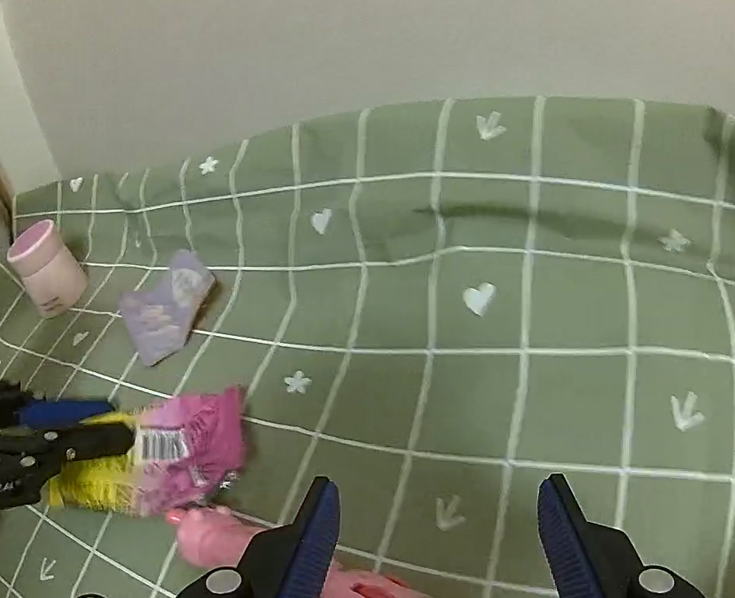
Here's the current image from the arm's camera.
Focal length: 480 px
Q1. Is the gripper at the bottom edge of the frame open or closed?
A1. Open

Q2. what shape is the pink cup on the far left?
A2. Roughly cylindrical

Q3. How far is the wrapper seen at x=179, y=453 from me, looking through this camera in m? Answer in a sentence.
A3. The estimated depth of the wrapper seen at x=179, y=453 from the camera is 0.213 m.

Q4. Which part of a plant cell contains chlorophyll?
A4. The chloroplasts

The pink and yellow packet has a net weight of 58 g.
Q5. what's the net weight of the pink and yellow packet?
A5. Its net weight is 58 g.

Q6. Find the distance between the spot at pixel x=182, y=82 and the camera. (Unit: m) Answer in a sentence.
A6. In camera coordinates, the spot at pixel x=182, y=82 has a depth of 0.295 m.

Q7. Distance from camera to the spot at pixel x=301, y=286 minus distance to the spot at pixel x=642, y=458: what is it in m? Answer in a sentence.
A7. The distance from the camera to the spot at pixel x=301, y=286 minus the distance to the spot at pixel x=642, y=458 comes out to 0.131 m.

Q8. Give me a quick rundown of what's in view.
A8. A green cloth with a white grid and small heart, flower and arrow prints covers the surface, with a plain pale wall behind it. On the left are a pink cup, a light purple crumpled item and a pink and yellow packet with a second gripper at it. A pink object, possibly a toy, lies at the bottom, partly behind the near gripper.

